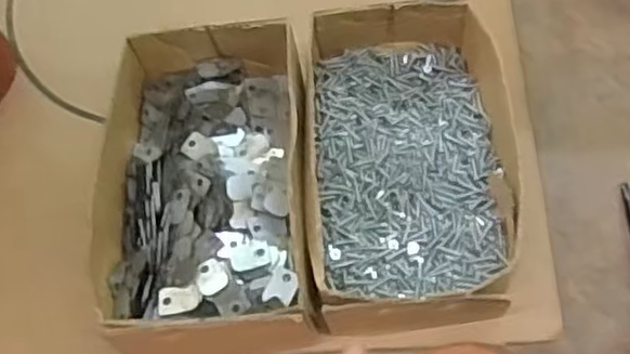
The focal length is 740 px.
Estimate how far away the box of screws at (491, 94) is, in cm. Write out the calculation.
Edges: (412, 4), (412, 329)
Actual size ≈ 18.2 cm
Apparent size = 329 - 4 = 325 px
Distance from the camera = focal length * actual size / apparent size = 740 * 18.2 / 325 = 41.4 cm
